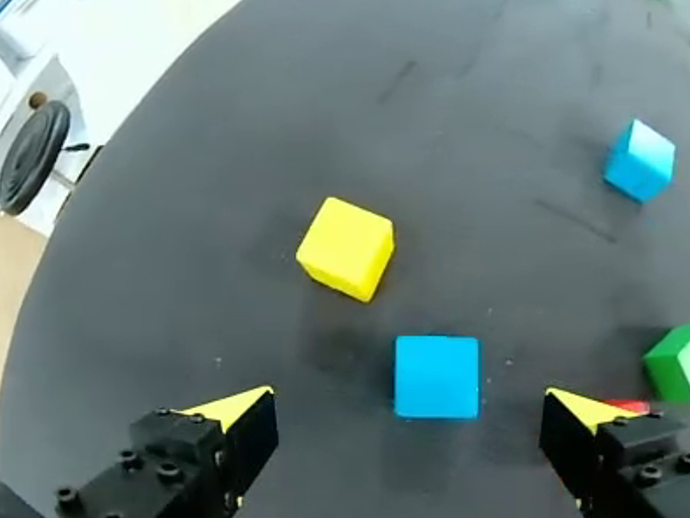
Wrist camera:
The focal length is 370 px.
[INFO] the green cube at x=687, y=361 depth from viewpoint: 10.5 cm
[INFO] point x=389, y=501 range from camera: 13.7 cm
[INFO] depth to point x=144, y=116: 23.4 cm
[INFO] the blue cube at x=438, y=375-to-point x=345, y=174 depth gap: 6.4 cm
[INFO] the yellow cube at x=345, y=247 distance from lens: 14.5 cm
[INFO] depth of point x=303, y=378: 16.1 cm
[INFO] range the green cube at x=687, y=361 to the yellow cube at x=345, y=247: 16.1 cm
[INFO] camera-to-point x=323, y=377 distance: 16.0 cm
